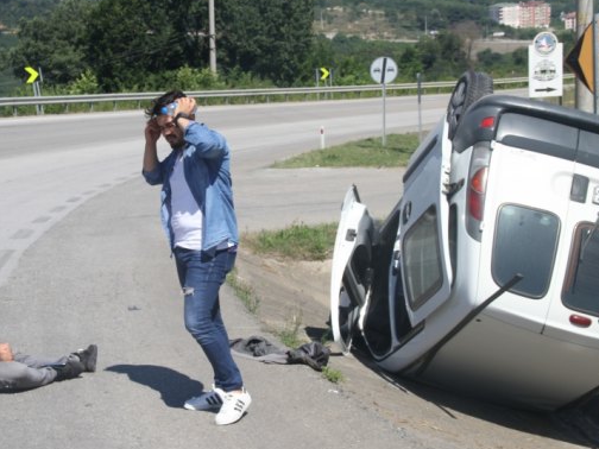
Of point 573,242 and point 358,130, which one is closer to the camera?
point 573,242

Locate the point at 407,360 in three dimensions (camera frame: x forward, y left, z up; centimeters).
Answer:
(790, -81, -102)

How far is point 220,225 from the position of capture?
236 inches

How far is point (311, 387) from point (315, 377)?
0.25m

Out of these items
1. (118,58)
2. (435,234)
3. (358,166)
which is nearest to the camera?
(435,234)

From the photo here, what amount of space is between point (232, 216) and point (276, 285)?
5497 mm

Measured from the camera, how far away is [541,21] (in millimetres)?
79054

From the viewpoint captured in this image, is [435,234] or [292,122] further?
[292,122]

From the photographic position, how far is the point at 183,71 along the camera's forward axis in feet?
170

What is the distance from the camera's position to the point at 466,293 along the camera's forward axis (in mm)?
6732

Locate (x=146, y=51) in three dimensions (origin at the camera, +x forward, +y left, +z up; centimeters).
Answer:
(6186, 904, 1024)

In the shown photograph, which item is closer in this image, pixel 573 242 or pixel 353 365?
pixel 573 242

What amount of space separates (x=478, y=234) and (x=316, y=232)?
7.26 metres

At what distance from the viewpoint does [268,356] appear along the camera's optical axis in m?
7.53

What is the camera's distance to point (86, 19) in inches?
2584

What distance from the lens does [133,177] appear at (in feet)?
66.1

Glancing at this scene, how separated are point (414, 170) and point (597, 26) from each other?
3650mm

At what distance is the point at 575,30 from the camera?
49.7 feet

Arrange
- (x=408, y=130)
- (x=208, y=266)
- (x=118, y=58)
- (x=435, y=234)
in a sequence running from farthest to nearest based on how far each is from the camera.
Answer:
(x=118, y=58) → (x=408, y=130) → (x=435, y=234) → (x=208, y=266)

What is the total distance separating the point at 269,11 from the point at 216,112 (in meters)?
32.9

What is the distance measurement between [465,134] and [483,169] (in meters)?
0.41

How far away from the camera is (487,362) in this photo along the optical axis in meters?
7.35

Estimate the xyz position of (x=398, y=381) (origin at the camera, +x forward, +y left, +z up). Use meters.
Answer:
(8.34, -0.79, -1.25)
